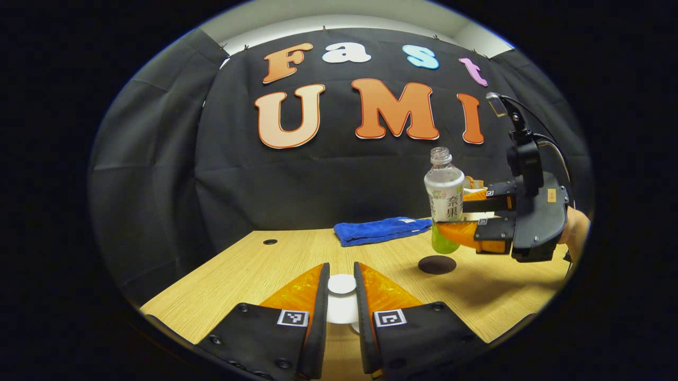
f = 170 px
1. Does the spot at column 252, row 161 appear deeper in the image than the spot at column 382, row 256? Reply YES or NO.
YES
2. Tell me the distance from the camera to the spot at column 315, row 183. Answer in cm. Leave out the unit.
64.9
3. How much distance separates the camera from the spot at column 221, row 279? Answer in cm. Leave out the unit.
27.7
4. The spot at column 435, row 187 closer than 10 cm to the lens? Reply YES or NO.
NO
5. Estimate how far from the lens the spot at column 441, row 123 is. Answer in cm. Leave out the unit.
56.5
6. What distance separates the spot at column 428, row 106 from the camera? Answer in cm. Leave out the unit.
55.7
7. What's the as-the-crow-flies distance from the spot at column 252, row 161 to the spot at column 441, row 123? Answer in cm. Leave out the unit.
80.5
